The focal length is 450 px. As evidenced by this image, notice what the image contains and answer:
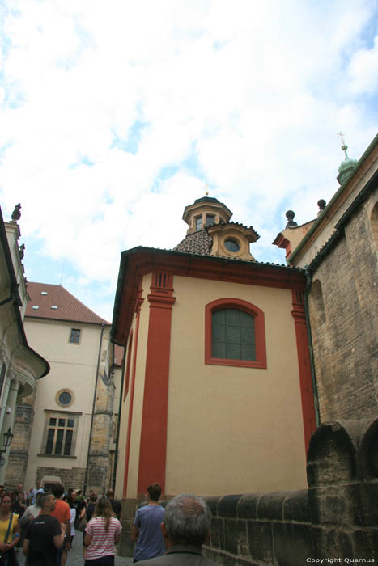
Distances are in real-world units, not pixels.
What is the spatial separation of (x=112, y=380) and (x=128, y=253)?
2503cm

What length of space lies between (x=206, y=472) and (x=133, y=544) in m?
2.18

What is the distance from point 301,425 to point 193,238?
1182 cm

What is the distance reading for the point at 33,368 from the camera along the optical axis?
2277 cm

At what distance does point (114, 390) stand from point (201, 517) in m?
34.6

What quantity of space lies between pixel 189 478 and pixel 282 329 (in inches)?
188

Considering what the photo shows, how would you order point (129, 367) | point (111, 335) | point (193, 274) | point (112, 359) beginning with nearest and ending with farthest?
point (193, 274) → point (129, 367) → point (111, 335) → point (112, 359)

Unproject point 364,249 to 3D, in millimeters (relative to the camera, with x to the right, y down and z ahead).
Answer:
(4165, -797, 10617)

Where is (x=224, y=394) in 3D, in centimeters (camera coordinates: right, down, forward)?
(89, 279, 1121)

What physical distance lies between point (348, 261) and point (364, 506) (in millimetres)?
9143

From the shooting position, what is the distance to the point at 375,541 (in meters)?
3.01

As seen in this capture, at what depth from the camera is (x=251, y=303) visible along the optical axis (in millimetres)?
12734

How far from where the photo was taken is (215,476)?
1038 centimetres

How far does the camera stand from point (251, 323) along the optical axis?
498 inches

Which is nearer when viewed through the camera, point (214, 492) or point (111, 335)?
point (214, 492)

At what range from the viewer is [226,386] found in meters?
11.3

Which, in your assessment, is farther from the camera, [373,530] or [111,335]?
[111,335]

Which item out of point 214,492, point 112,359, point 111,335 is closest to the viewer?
point 214,492

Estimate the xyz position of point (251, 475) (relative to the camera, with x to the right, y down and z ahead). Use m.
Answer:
(1.47, 4.56, 10.59)

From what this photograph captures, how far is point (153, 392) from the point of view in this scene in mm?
10734

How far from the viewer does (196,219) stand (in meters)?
26.0

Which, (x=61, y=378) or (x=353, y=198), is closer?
(x=353, y=198)

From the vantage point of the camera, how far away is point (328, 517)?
3482mm
